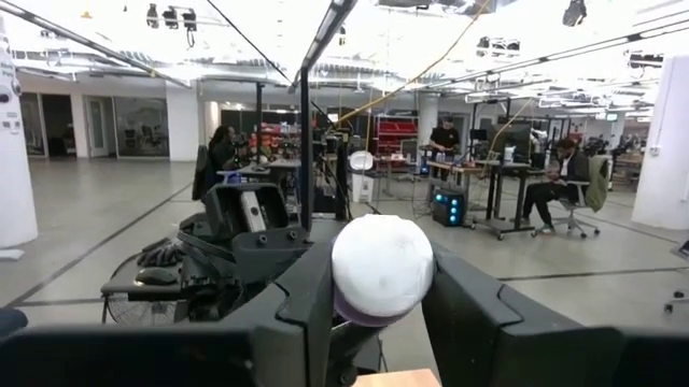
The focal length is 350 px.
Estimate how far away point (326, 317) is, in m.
0.080
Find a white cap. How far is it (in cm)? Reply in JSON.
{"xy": [383, 267], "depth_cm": 8.6}
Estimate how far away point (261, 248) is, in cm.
21.1
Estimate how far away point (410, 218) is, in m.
5.105
